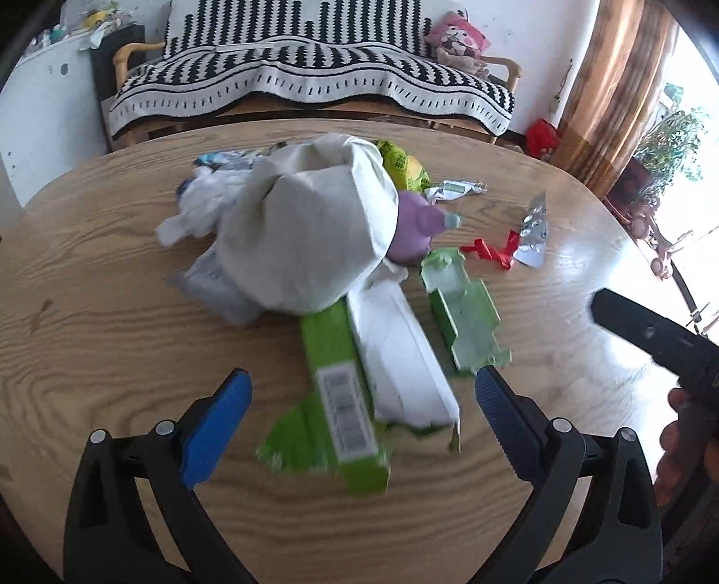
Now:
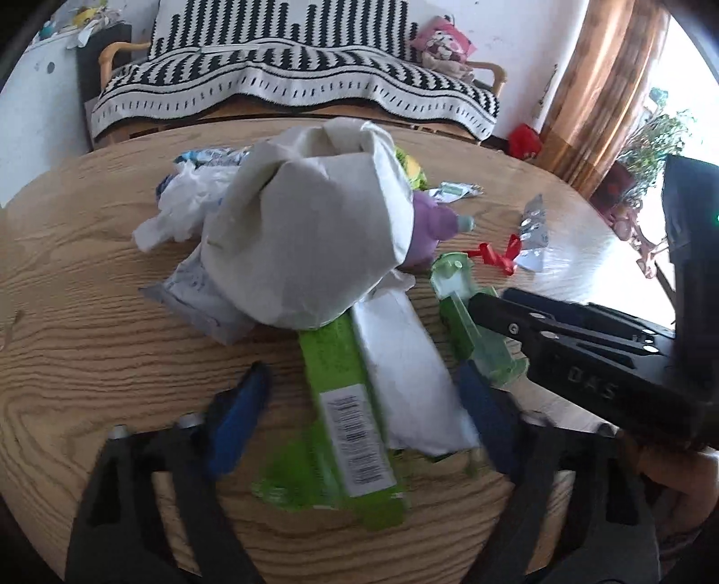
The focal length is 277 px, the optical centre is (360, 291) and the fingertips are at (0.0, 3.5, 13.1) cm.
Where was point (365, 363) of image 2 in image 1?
[357, 344]
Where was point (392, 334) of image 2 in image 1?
[382, 320]
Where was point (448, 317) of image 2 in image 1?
[436, 308]
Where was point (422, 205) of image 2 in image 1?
[411, 205]
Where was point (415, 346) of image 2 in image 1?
[403, 331]
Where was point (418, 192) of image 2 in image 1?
[412, 192]
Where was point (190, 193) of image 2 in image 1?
[207, 195]
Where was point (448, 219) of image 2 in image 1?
[436, 217]
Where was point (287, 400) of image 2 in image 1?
[290, 375]
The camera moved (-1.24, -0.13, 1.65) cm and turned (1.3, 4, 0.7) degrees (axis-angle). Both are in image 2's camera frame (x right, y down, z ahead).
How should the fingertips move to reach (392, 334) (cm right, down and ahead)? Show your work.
Match in image 1: (382, 320)
Lens distortion: small
Without the rotation = (382, 320) rotated by (-1.3, -4, -0.7) degrees = (363, 326)
Disparity in x = 363 - 392 = -29 px
Pixels from centre = 363 - 360 = 3 px
Depth = (focal length * move right - pixels from centre * move ahead) / disparity = (277 * (-1.24) - 3 * 1.65) / (-29) = (-343.48 - 4.95) / (-29) = -348.43 / (-29) = 12.0 cm
Right of the camera = (x - centre x) * depth / focal length = (392 - 360) * 12.0 / 277 = 1.4 cm
Down from the camera = (y - centre y) * depth / focal length = (334 - 291) * 12.0 / 277 = 1.9 cm
Offset = (right, down, depth) - fingertips = (1.4, 1.9, 12.0) - (0.0, 3.5, 13.1) = (1.4, -1.6, -1.1) cm
Between the fingers? no
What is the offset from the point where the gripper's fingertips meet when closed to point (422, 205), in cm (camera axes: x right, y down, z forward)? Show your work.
Match in image 1: (411, 205)
Lens distortion: small
Without the rotation = (411, 205) rotated by (-1.3, -4, -0.7) degrees = (390, 212)
Disparity in x = 390 - 422 = -32 px
Pixels from centre = 390 - 360 = 30 px
Depth = (focal length * move right - pixels from centre * move ahead) / disparity = (277 * (-1.24) - 30 * 1.65) / (-32) = (-343.48 - 49.5) / (-32) = -392.98 / (-32) = 12.3 cm
Right of the camera: about 2.9 cm
Down from the camera: about -4.0 cm
Offset = (right, down, depth) - fingertips = (2.9, -4.0, 12.3) - (0.0, 3.5, 13.1) = (2.9, -7.5, -0.8) cm
Between the fingers? no
